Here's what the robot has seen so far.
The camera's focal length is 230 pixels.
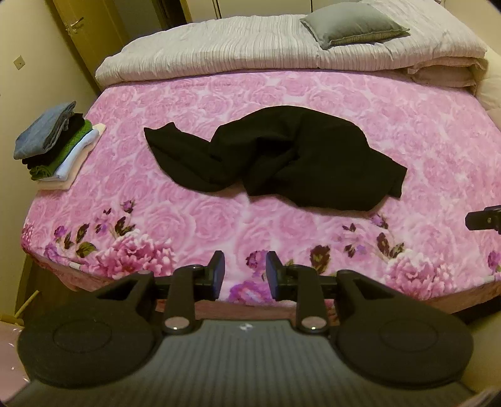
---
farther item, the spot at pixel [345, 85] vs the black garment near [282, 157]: The spot at pixel [345, 85].
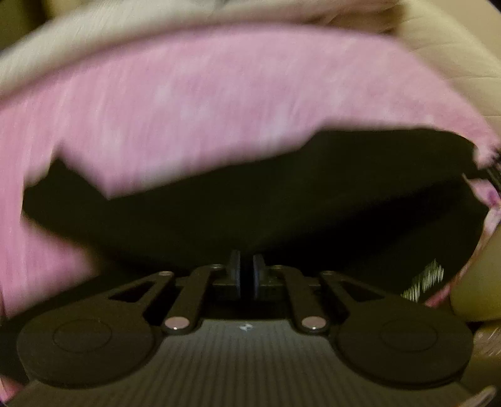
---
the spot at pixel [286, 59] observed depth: 467 mm.
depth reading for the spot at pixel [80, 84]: 413 mm.
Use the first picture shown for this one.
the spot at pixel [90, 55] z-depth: 1489 mm.
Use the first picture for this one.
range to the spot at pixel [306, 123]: 528 mm.
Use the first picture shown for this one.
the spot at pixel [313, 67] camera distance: 775 mm.
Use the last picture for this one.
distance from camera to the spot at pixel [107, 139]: 324 mm.
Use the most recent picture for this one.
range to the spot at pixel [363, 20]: 617 mm.
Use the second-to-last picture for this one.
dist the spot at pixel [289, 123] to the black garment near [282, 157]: 102 mm.
